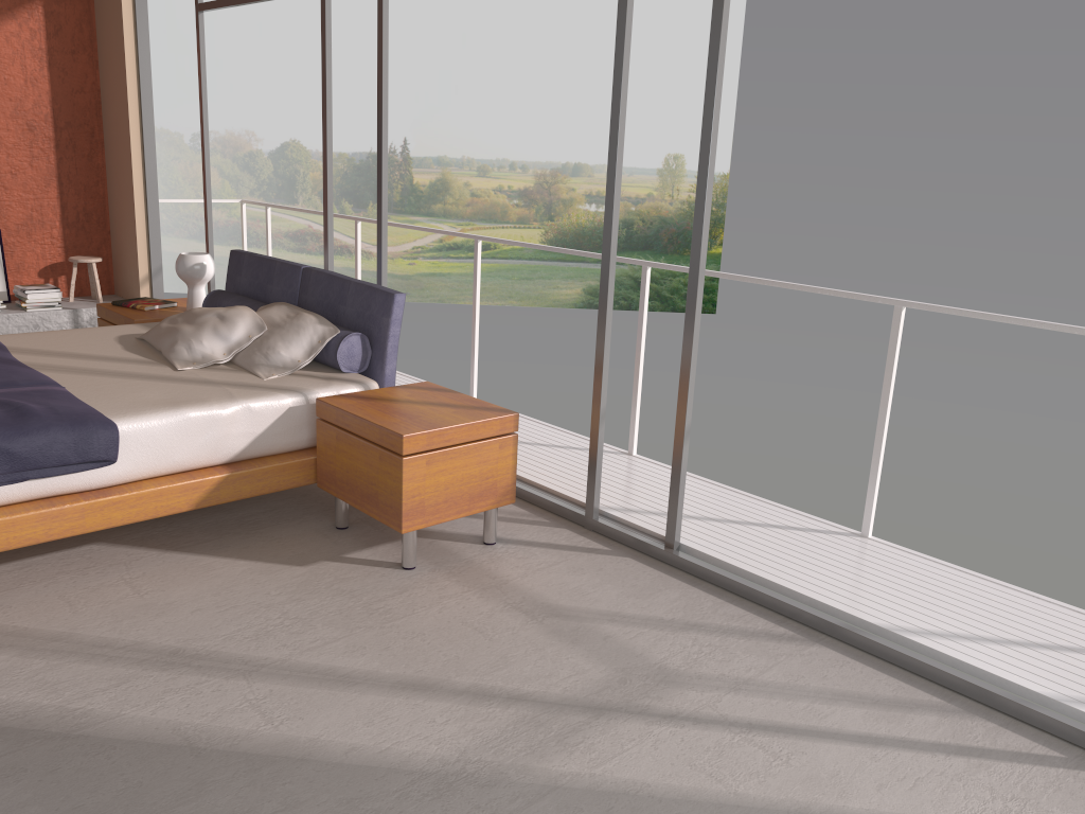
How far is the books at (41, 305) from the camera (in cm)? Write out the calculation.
Opposite edges: (15, 303), (61, 305)
Actual size ≈ 34.6 cm
Size in pixels = √((61 - 15)² + (305 - 303)²) = 46 px
Focal length ≈ 940 px
Depth = focal length × actual size / size in pixels = 940 × 34.6 / 46 = 707.0 cm
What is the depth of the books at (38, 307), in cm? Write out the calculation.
Opposite edges: (15, 303), (61, 304)
Actual size ≈ 35.0 cm
Size in pixels = √((61 - 15)² + (304 - 303)²) = 46 px
Depth = focal length × actual size / size in pixels = 940 × 35.0 / 46 = 715.2 cm
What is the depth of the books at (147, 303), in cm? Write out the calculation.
Opposite edges: (110, 303), (177, 303)
Actual size ≈ 40.4 cm
Size in pixels = 177 - 110 = 67 px
Depth = focal length × actual size / size in pixels = 940 × 40.4 / 67 = 566.8 cm
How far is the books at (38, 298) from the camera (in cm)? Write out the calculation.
Opposite edges: (14, 297), (62, 298)
Actual size ≈ 35.8 cm
Size in pixels = √((62 - 14)² + (298 - 297)²) = 48 px
Depth = focal length × actual size / size in pixels = 940 × 35.8 / 48 = 701.1 cm
